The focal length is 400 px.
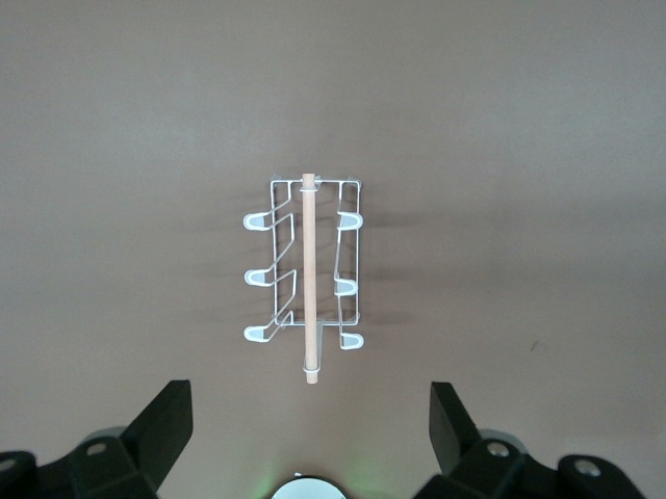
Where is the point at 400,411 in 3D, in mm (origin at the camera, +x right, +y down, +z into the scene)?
(110, 271, 692)

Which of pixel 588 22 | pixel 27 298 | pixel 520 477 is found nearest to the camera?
pixel 520 477

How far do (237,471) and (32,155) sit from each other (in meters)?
0.62

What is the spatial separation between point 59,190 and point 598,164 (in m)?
0.82

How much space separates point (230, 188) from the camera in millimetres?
612

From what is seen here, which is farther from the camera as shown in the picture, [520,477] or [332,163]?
[332,163]

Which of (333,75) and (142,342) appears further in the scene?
(142,342)

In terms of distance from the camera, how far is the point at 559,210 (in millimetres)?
619

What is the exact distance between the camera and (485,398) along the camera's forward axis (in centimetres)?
68.7

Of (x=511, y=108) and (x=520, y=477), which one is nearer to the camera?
(x=520, y=477)

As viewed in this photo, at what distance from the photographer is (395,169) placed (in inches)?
23.88

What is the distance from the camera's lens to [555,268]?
0.64m

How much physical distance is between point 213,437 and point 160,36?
0.65 metres

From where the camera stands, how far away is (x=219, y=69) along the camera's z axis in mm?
577

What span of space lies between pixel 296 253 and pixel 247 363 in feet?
0.68

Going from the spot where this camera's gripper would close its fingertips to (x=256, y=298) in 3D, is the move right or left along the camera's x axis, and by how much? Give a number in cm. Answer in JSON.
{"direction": "left", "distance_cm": 11.8}

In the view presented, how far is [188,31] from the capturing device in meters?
0.57

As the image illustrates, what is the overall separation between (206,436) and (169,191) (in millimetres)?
425

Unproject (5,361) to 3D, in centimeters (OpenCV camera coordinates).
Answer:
(-55.4, 18.0, 67.1)

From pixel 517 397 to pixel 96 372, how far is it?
0.72m

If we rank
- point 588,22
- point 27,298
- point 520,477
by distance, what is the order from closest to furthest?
point 520,477 → point 588,22 → point 27,298

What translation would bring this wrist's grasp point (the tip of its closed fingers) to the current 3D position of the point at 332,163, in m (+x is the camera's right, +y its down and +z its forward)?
(0.005, -0.197, 0.440)

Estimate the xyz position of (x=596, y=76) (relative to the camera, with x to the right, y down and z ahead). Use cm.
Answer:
(37.7, -25.7, 57.8)

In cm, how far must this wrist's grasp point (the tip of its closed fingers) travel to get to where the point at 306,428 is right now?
58.9

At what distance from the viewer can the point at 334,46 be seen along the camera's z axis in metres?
0.57

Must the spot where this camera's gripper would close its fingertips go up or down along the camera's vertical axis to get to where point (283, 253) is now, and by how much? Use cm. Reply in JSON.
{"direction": "up", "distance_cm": 6.3}

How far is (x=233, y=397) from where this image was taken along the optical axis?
27.04 inches
